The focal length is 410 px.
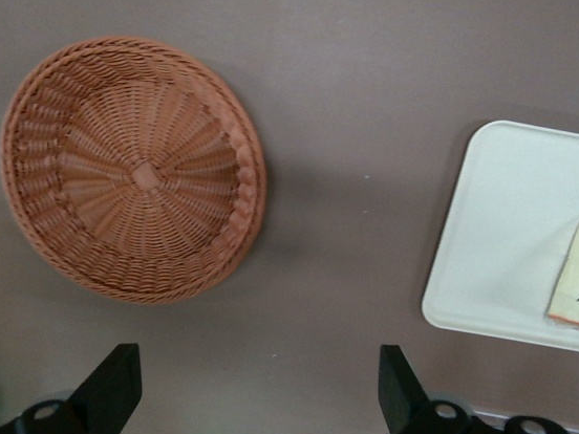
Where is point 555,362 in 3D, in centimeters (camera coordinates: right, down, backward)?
(35.8, 19.6, -53.9)

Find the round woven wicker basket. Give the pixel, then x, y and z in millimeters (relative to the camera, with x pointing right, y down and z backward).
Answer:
(132, 168), at (-186, -58, -484)

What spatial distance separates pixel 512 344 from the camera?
536 millimetres

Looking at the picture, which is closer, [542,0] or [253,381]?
[542,0]

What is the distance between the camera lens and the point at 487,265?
0.504 m

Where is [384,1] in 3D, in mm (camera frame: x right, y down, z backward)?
(101, -228, -429)

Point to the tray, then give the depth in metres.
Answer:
[499, 245], 0.496 metres

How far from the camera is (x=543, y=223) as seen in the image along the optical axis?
1.590ft

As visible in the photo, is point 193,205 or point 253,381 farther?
point 253,381

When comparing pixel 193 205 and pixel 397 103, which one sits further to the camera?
pixel 193 205

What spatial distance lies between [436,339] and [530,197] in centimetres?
21.6

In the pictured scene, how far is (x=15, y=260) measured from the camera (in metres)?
0.544

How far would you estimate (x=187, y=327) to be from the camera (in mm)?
557

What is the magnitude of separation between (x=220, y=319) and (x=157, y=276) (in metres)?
0.108

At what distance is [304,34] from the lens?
443 millimetres

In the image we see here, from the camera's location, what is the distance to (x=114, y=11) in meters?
0.448

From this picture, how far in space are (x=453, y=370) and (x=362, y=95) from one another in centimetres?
38.8

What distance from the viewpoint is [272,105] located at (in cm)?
46.6

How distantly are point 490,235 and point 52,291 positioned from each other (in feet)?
1.895
